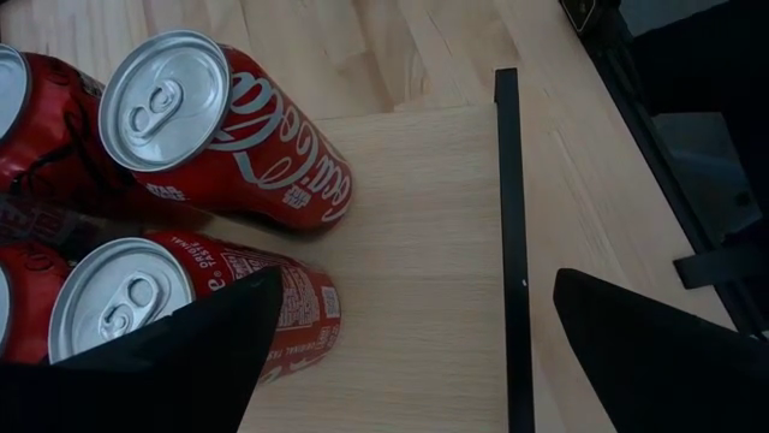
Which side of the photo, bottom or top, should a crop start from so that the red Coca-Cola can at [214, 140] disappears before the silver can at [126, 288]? top
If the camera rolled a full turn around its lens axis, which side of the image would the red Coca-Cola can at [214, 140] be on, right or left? left
